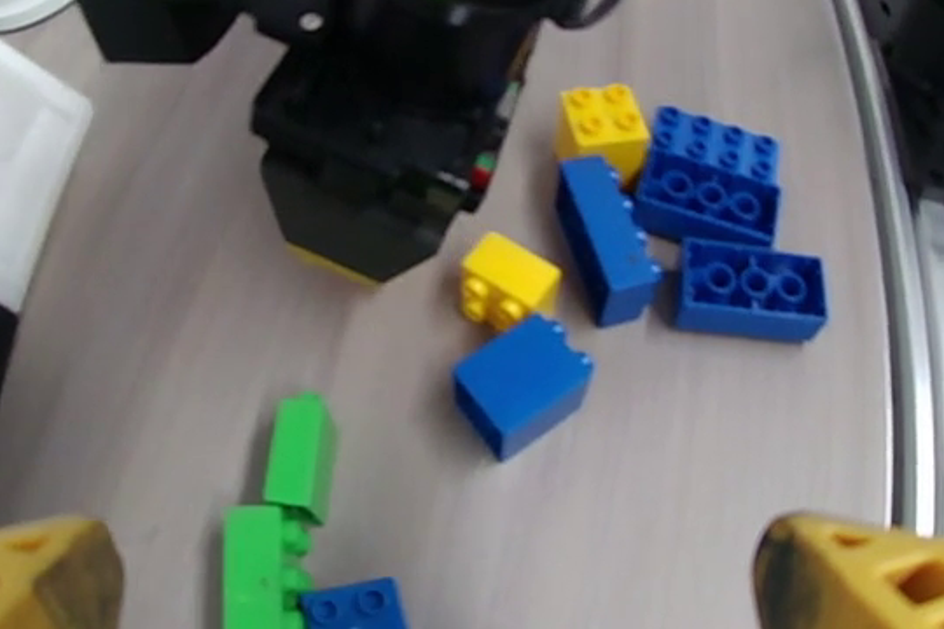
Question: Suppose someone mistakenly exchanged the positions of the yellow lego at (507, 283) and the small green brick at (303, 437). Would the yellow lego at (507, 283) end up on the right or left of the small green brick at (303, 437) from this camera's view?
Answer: left

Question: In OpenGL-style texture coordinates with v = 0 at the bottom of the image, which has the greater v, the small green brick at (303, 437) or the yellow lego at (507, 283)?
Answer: the yellow lego

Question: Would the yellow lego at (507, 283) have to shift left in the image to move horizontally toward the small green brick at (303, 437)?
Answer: yes

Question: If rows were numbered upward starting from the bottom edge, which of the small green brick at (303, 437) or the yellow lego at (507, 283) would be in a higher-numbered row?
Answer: the yellow lego

